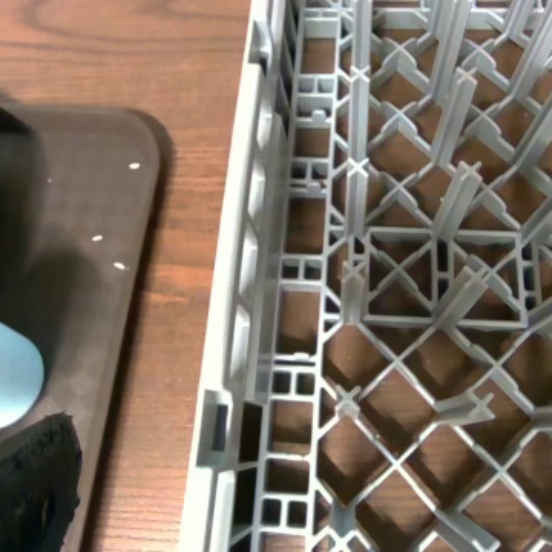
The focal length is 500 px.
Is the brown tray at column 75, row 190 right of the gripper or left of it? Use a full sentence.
For alignment with the brown tray, the direction of travel is left.
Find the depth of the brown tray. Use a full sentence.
Measured from the camera, the brown tray is 339 millimetres away.
